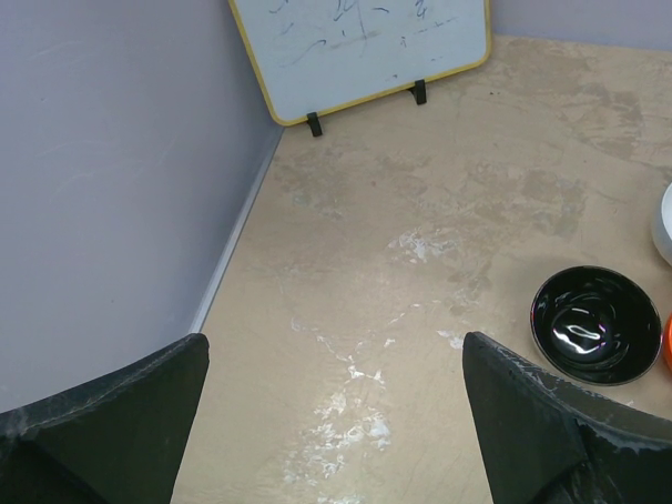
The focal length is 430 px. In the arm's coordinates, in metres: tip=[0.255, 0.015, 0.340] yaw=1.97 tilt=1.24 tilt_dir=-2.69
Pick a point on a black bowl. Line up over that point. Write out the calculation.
Black bowl: at (590, 323)
Where the gripper would land: (391, 417)
Gap right in the picture ≈ 0.203 m
Gap up in the picture ≈ 0.084 m
Picture right, in the arm's axes = (cos(yaw), sin(yaw)) = (cos(1.97), sin(1.97)) = (-0.389, 0.921)
Picture up, in the arm's axes = (-sin(yaw), cos(yaw)) = (-0.921, -0.389)
Move = gap right × picture right + gap up × picture up = 0.203 × (-0.389, 0.921) + 0.084 × (-0.921, -0.389) = (-0.156, 0.154) m
Goal = tip + move = (0.255, 0.015) + (-0.156, 0.154) = (0.099, 0.169) m
Length of the move = √((-0.156)² + 0.154²) = 0.219 m
Lined up to begin with (within 0.02 m)? 0.219 ≥ 0.02, so no
